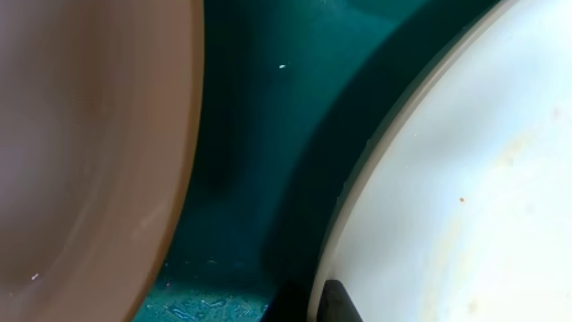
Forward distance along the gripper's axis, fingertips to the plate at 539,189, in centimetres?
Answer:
Approx. 1.7 cm.
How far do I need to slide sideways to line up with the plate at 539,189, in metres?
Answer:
Right 0.057 m.
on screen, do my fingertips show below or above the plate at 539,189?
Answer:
Below.
